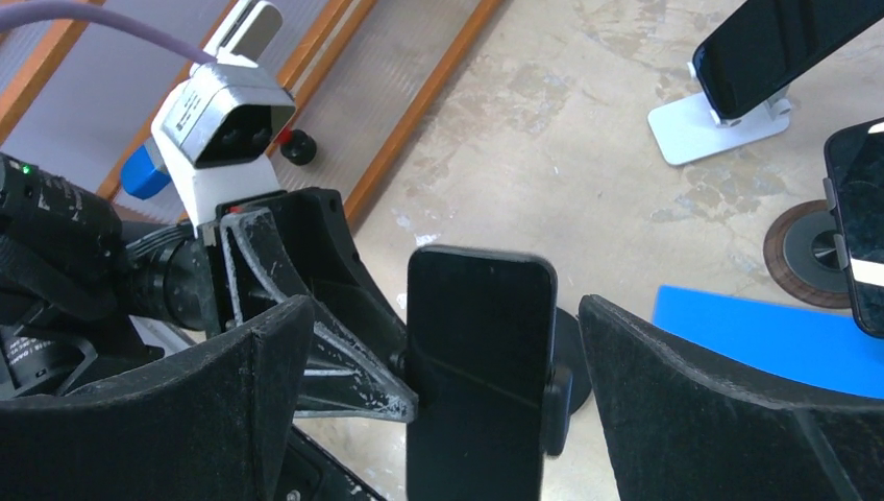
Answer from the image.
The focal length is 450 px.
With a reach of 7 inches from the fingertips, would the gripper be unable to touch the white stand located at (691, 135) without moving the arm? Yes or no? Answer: Yes.
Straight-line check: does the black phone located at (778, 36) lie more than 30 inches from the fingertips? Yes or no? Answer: No.
